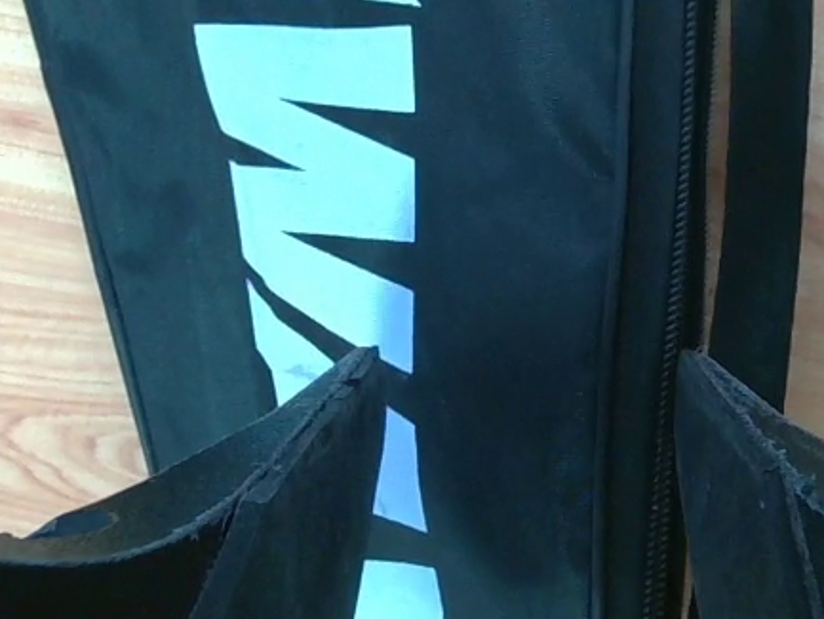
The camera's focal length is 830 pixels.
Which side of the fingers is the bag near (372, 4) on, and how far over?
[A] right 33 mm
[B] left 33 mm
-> B
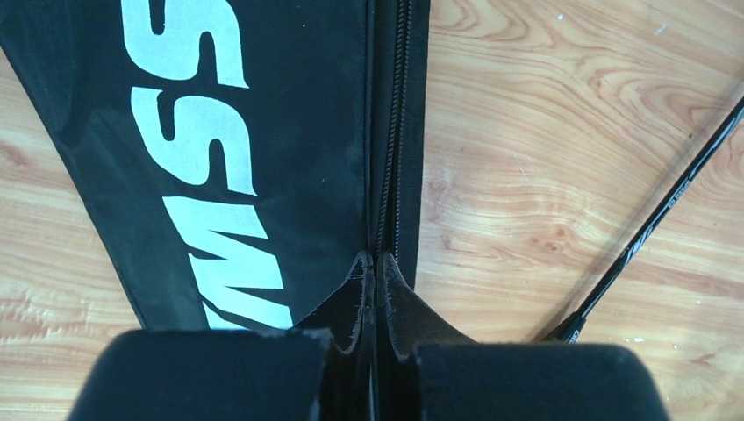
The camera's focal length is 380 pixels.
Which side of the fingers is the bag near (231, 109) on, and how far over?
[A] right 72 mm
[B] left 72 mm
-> B
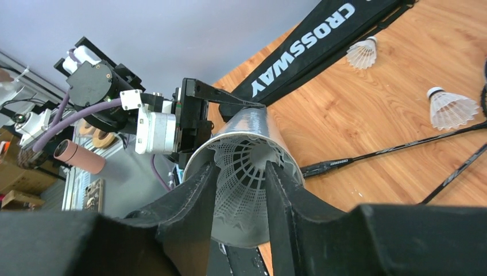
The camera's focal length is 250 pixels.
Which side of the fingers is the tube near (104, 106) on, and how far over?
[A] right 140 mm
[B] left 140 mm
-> B
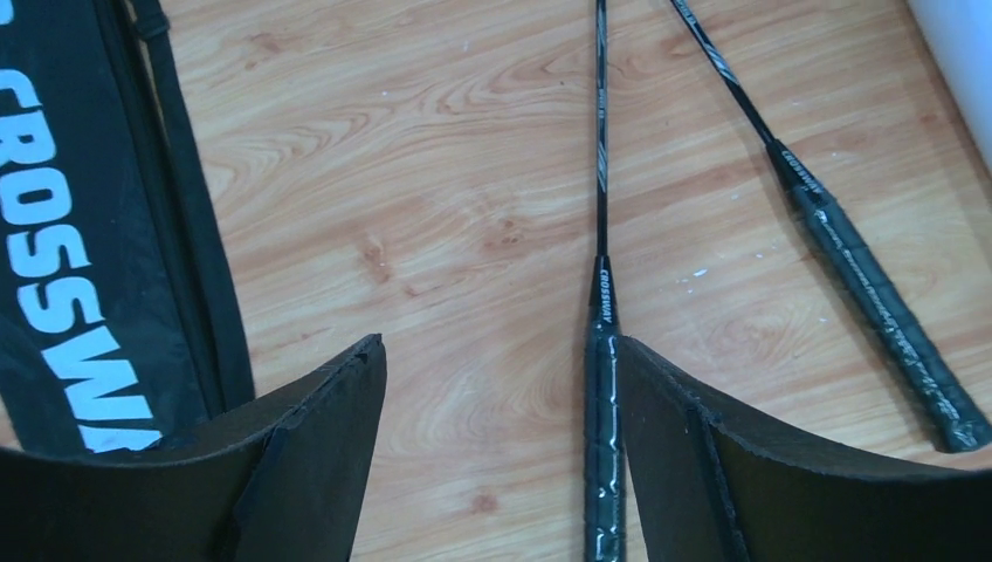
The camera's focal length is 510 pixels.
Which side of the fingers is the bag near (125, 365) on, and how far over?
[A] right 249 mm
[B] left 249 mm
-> B
